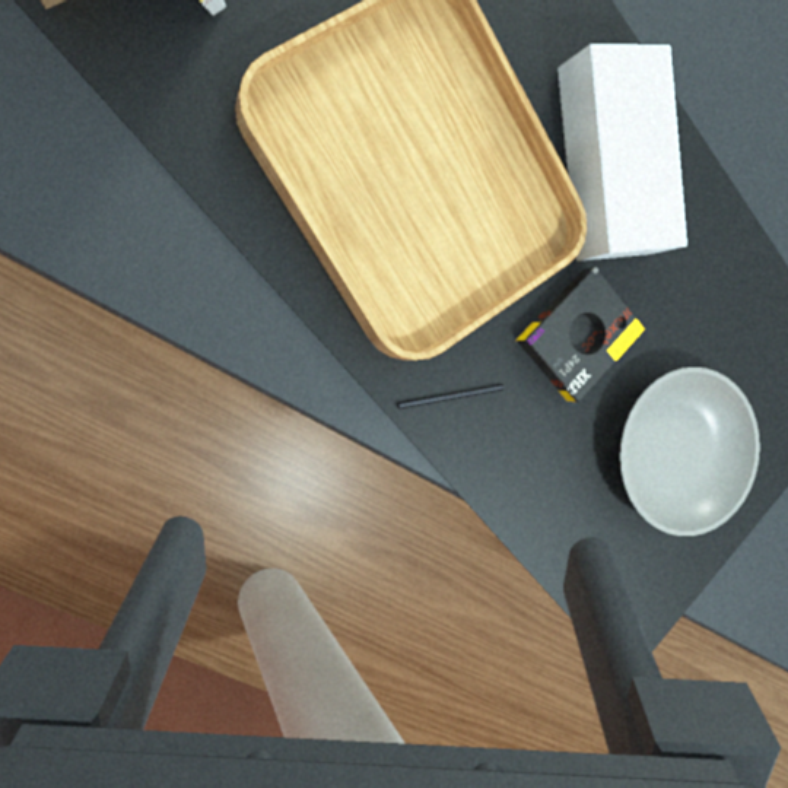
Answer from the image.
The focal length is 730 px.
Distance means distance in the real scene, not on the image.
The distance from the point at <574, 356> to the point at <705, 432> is 12.3 centimetres.
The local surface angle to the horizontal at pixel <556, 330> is 0°.
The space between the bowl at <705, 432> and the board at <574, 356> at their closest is 2.6 centimetres.
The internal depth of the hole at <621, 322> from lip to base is 0.4 centimetres.
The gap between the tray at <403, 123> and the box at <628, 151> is 0.3 centimetres.
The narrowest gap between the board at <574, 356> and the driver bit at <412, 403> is 2.6 centimetres.
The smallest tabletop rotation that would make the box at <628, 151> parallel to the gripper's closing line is 80°.
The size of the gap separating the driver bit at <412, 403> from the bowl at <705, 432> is 8.1 centimetres.
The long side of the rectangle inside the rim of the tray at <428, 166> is 17.7 centimetres.
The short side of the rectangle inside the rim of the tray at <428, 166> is 14.7 centimetres.
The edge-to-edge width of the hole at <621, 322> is 0.8 centimetres.
